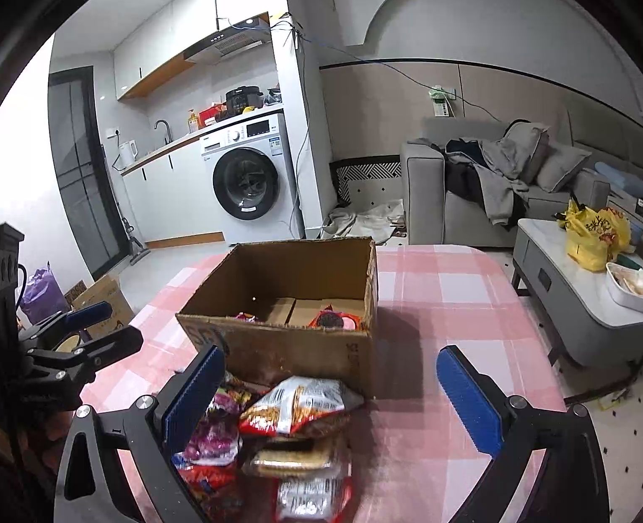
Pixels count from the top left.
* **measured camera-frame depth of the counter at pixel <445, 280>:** 0.4 metres
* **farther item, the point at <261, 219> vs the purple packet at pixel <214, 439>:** the point at <261, 219>
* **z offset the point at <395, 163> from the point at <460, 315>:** 1.5 metres
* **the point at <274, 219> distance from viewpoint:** 1.8 metres
